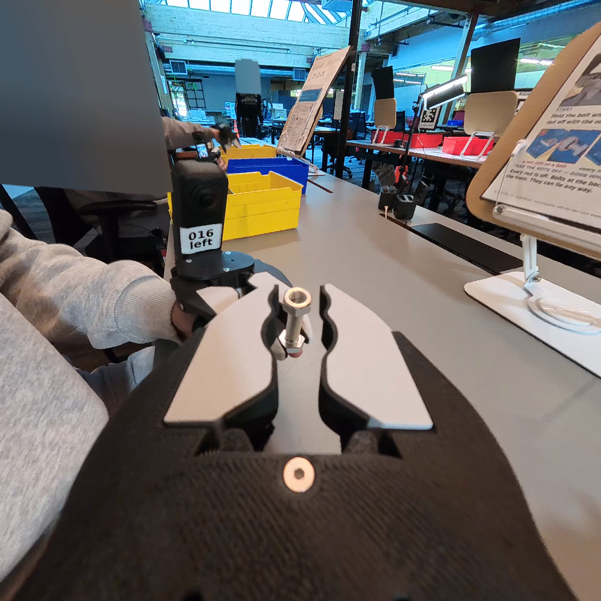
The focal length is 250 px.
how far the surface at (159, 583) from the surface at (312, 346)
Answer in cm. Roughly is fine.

Approx. 29 centimeters.

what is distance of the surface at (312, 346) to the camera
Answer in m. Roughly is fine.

Approx. 0.32 meters.

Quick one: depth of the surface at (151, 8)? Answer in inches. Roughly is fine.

Approx. 184 inches.

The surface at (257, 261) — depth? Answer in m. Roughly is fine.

Approx. 0.26 meters.

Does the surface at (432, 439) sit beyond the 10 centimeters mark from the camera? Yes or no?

No.

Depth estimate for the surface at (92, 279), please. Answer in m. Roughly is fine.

Approx. 0.28 meters.

